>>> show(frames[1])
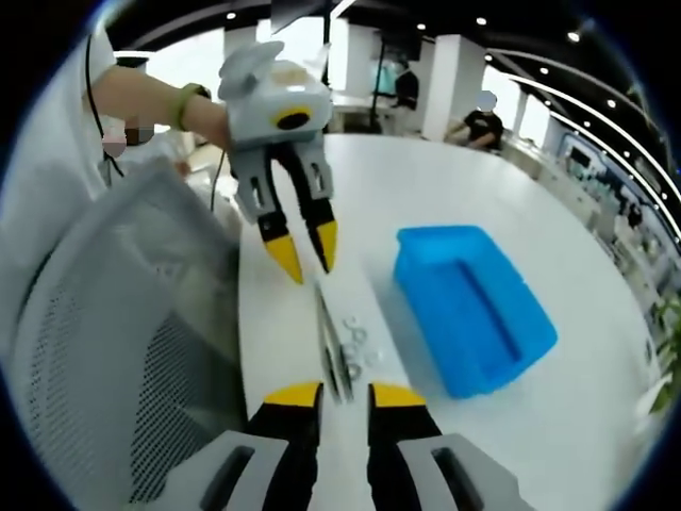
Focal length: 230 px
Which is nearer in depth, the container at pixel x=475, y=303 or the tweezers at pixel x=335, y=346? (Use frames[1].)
tweezers
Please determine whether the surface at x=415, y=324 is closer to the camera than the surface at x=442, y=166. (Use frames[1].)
yes
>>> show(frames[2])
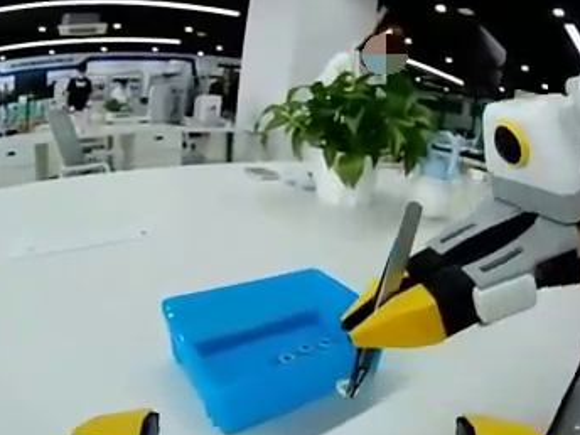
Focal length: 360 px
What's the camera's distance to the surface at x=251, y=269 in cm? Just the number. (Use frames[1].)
24.1
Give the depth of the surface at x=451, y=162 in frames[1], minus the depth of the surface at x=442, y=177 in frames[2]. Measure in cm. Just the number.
-17.7
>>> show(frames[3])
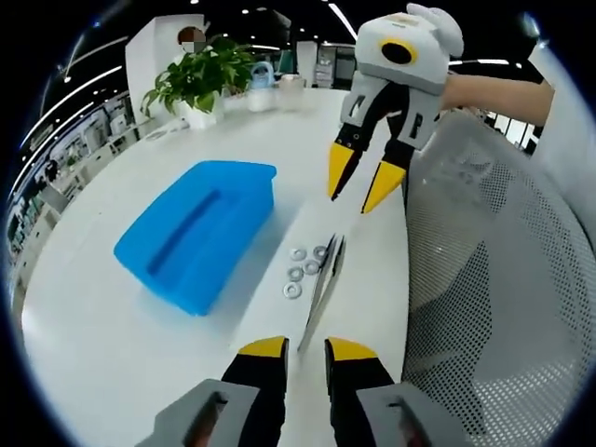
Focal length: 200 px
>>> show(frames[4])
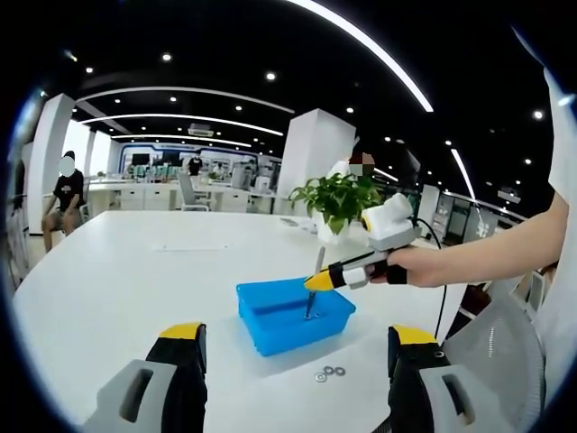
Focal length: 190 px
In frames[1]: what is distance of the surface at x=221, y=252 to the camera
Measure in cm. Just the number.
24.4
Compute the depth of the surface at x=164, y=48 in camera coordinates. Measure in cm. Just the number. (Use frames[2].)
482.4
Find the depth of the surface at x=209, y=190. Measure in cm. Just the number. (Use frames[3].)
24.3
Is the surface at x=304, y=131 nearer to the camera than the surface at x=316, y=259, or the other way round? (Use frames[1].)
surface at x=304, y=131
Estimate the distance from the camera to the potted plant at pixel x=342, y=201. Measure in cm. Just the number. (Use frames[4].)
68.6
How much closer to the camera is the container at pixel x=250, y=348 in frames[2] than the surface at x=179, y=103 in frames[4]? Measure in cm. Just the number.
247.4
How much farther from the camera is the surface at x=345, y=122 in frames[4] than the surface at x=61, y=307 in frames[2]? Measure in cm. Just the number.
274.4
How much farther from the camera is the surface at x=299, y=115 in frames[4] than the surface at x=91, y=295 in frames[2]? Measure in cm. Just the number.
295.3
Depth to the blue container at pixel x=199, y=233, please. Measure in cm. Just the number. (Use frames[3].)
20.8
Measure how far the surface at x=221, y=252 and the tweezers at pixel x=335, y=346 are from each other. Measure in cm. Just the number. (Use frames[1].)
17.5
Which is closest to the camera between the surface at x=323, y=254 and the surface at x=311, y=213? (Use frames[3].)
surface at x=323, y=254
